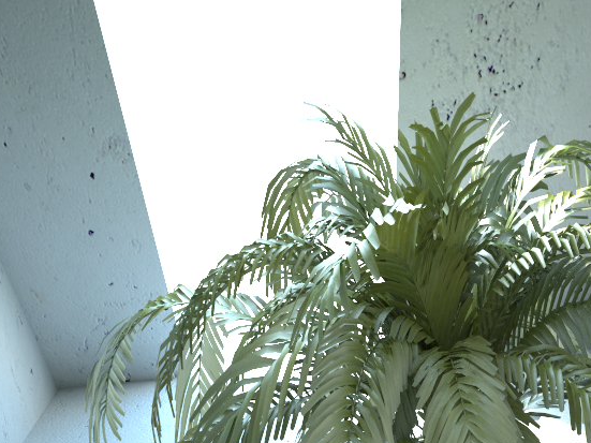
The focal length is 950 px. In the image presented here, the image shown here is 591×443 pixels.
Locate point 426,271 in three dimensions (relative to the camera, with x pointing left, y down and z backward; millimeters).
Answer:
(-195, 75, -1405)

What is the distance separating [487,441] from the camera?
1.16m

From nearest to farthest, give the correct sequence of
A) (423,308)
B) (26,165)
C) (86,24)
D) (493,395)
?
(493,395)
(423,308)
(86,24)
(26,165)

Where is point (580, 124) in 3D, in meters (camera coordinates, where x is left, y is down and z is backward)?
(-0.74, -0.25, -2.45)

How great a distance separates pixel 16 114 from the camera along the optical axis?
7.54 feet

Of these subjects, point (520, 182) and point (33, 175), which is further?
point (33, 175)

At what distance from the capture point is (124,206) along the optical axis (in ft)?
8.32

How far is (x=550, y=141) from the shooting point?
248cm

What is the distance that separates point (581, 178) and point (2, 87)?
1504 mm

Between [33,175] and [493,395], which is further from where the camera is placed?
[33,175]

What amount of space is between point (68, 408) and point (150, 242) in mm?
635

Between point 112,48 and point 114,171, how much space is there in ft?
1.08

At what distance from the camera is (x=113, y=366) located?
5.86 ft

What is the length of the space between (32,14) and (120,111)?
0.31m

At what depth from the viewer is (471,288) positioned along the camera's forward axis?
5.04ft

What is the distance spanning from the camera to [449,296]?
1443 mm

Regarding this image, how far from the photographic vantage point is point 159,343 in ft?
9.73

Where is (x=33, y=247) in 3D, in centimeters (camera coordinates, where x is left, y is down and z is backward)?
(70, 7, -262)

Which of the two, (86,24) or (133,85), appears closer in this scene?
(86,24)

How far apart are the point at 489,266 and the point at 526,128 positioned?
3.25 ft

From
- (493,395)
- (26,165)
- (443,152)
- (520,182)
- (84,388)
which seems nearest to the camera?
(493,395)

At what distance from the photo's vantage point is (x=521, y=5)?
218 centimetres

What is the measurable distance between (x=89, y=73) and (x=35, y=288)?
2.55 ft
